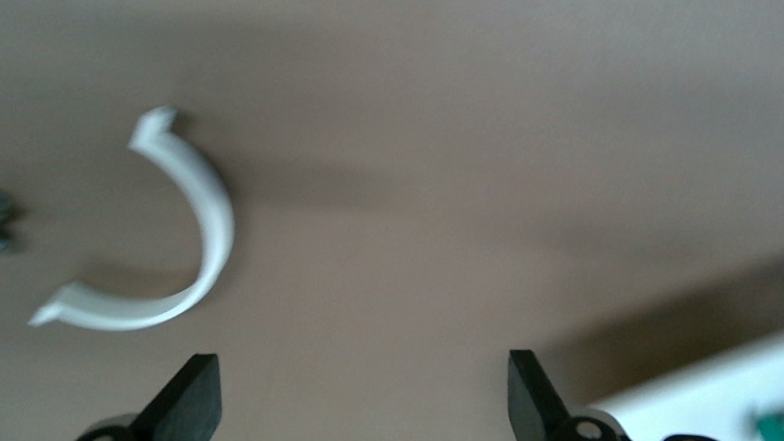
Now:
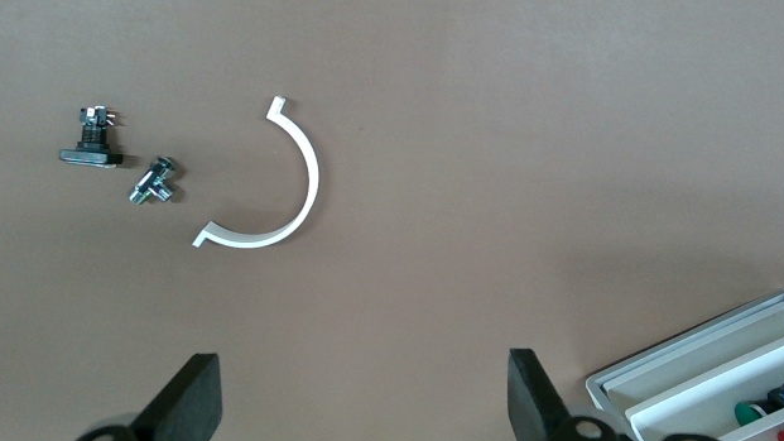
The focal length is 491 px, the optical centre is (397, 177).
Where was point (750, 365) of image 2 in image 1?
out of view
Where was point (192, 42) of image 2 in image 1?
[8, 9]
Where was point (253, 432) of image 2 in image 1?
out of view
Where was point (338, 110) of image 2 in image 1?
[259, 130]
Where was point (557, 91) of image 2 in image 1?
[603, 116]
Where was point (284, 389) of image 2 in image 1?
out of view
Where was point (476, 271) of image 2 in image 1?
[459, 355]
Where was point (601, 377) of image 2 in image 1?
out of view
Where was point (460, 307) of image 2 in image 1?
[433, 398]
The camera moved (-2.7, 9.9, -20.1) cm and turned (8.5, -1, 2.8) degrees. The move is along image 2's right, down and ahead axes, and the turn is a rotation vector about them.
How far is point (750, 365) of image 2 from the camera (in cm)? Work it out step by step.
In image 1: out of view, so can't triangulate
Depth: about 52.4 cm
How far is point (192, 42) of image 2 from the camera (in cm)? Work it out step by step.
In image 1: (8, 9)
Lens distortion: small
Corrected for the turn = (8, 9) rotated by (-8.5, 1, -2.8) degrees = (29, 106)
Shift in x = 29 - 192 = -163 px
Pixels from centre = 29 - 397 = -368 px
Depth = (focal length * move right - pixels from centre * move ahead) / shift = (491 * (-2.7) - (-368) * (-20.1)) / (-163) = (-1325.7 - 7396.8) / (-163) = -8722.5 / (-163) = 53.5 cm
